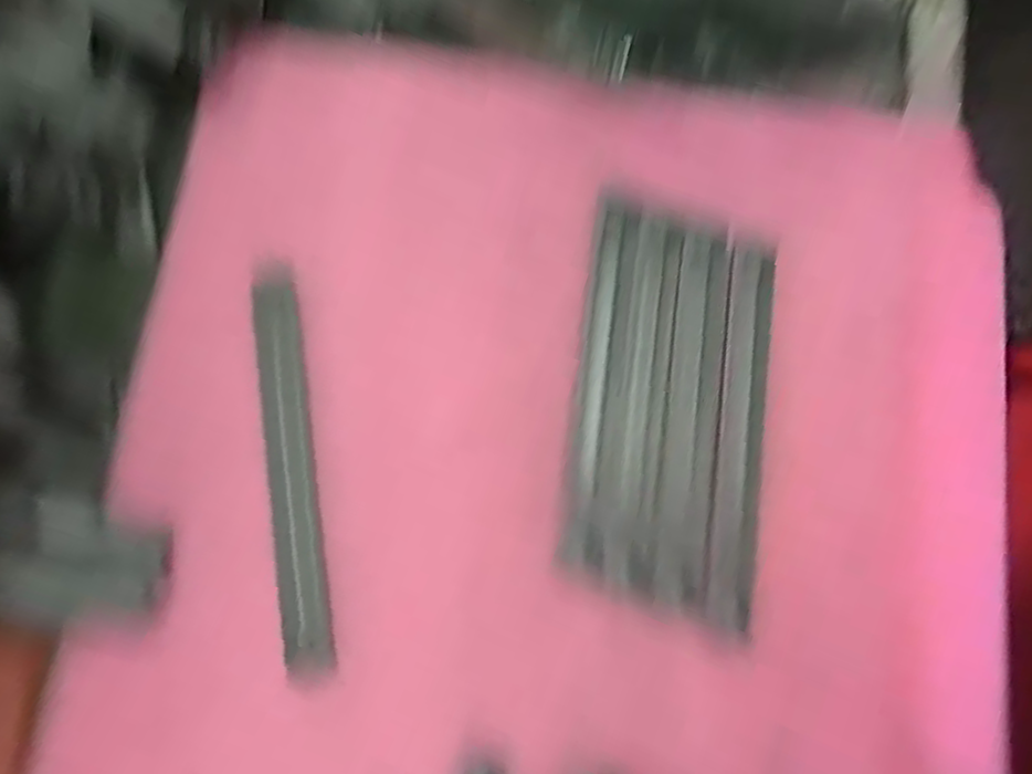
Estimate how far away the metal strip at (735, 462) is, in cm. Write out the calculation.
Opposite edges: (750, 247), (725, 629)
Actual size ≈ 14.1 cm
Size in the image = √((750 − 725)² + (629 − 247)²) = 383 px
Focal length ≈ 820 px
Depth = focal length × actual size ÷ size in the image = 820 × 14.1 ÷ 383 = 30.2 cm
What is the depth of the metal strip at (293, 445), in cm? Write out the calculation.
Opposite edges: (269, 268), (312, 675)
Actual size ≈ 14.7 cm
Size in the image = √((312 − 269)² + (675 − 268)²) = 409 px
Depth = focal length × actual size ÷ size in the image = 820 × 14.7 ÷ 409 = 29.5 cm
